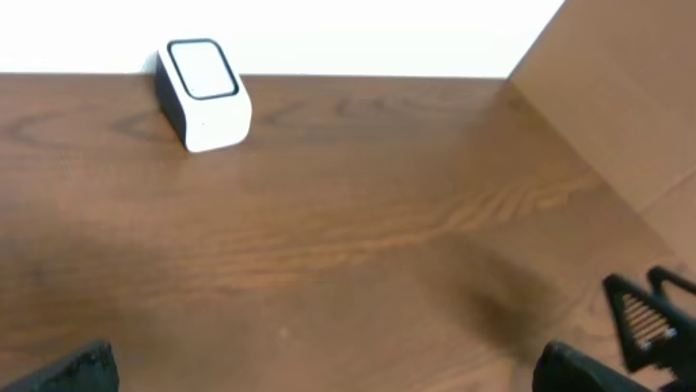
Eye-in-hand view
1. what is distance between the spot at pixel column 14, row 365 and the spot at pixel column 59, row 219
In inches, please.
Estimated: 5.6 inches.
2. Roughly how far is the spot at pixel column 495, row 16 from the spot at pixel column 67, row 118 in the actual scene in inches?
About 30.0 inches.
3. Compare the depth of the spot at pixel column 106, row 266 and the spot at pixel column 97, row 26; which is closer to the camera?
The spot at pixel column 106, row 266, I think.
